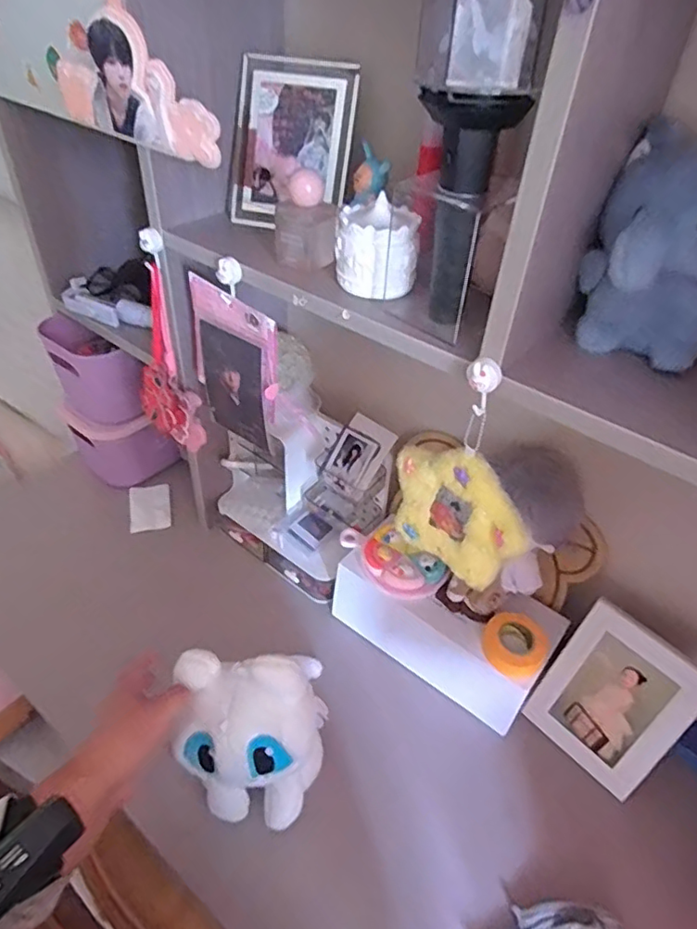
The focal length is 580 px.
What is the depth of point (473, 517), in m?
0.524
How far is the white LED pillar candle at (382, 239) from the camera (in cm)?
52.6
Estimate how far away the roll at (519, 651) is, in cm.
68.9
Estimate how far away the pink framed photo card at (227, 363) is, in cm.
67.1
